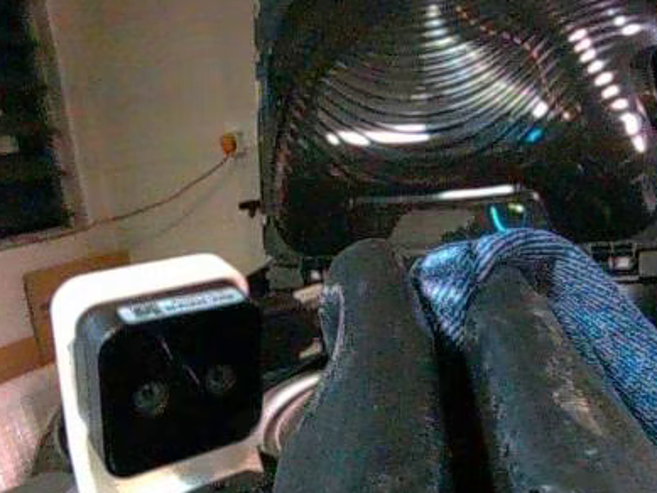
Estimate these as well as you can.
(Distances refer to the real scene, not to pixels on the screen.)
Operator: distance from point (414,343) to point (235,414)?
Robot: ~12.3 cm
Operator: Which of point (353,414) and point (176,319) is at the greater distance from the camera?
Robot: point (176,319)
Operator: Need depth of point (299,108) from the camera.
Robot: ~72.5 cm
